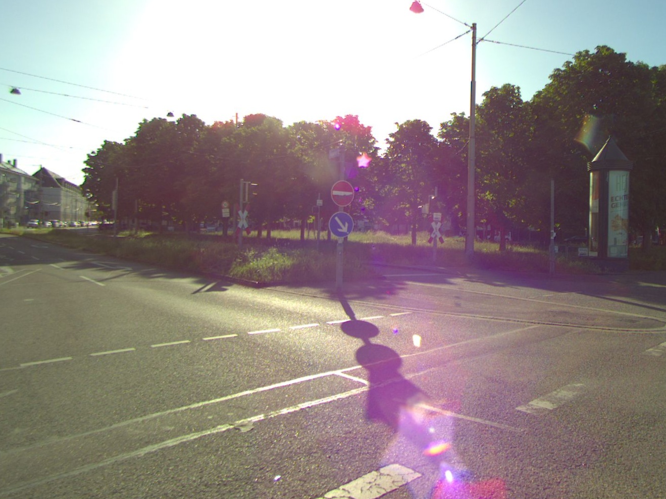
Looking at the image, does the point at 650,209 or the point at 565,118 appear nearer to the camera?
the point at 565,118

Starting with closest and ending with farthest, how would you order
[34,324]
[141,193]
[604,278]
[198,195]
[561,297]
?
1. [34,324]
2. [561,297]
3. [604,278]
4. [198,195]
5. [141,193]

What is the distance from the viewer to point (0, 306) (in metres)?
10.1

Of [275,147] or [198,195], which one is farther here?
[198,195]

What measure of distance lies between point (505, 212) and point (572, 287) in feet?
74.3

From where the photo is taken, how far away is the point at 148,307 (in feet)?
32.0

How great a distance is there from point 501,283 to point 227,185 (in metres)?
26.3

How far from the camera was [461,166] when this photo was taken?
90.7 ft

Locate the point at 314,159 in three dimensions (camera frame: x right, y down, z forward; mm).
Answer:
(-1197, -5715, 32800)

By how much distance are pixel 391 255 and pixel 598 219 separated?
11.0 meters

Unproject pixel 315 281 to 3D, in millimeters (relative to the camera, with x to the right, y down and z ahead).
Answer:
(-454, 843, 14056)

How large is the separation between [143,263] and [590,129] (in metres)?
24.5

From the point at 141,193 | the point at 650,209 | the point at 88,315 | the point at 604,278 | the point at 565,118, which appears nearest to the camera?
the point at 88,315

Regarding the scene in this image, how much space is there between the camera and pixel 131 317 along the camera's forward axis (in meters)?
8.71

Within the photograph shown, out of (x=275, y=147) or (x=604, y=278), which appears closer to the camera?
(x=604, y=278)

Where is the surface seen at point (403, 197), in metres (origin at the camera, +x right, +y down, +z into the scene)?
(5.18, -3.68, 36.22)

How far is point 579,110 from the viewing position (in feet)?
93.9

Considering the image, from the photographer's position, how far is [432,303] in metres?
10.3

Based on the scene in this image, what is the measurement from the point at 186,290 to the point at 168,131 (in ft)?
139

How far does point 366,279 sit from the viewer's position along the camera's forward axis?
14894 millimetres

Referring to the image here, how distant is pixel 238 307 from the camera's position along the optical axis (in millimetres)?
9644

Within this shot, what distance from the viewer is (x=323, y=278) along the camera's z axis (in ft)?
47.2

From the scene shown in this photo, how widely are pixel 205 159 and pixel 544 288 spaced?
3548 cm
